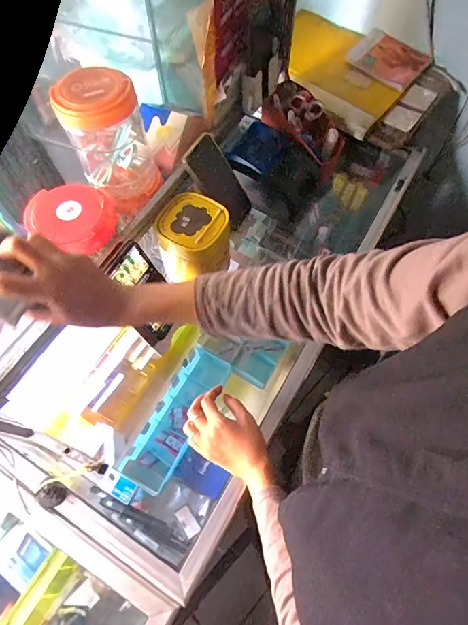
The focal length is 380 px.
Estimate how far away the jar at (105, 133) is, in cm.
56.1
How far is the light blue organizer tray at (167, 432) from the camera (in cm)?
73.1
